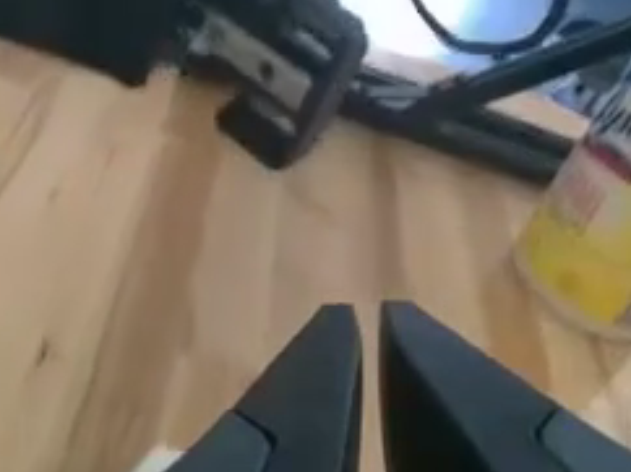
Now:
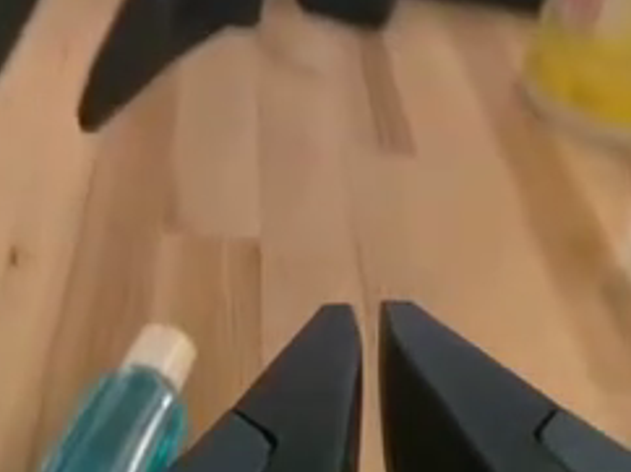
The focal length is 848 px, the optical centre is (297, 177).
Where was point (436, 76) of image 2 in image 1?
[439, 234]
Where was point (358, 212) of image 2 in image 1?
hidden
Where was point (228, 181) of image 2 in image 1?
[240, 308]
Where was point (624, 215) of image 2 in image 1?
[586, 403]
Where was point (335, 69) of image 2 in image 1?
[347, 208]
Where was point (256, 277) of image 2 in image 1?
hidden
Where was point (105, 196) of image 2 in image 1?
[131, 305]
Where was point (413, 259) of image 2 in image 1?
hidden
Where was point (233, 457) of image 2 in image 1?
on the gripper
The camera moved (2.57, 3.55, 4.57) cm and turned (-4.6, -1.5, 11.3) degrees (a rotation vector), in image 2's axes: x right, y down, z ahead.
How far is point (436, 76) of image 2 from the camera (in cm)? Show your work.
In image 1: (439, 234)
Lens distortion: small
Corrected for the turn = (439, 234) rotated by (4.6, 1.5, -11.3) degrees = (463, 135)
Disparity in y = 135 - 76 = 59 px
Pixels from centre = 135 - 177 = -42 px
Depth = (focal length · move down - pixels from centre · move ahead) / disparity = (848 · 3.55 - (-42) · 4.57) / 59 = (3010.4 - (-191.94)) / 59 = 3202.34 / 59 = 54.3 cm
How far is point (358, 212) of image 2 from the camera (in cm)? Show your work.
In image 1: hidden, so can't triangulate
Depth by eye ≈ 41.2 cm
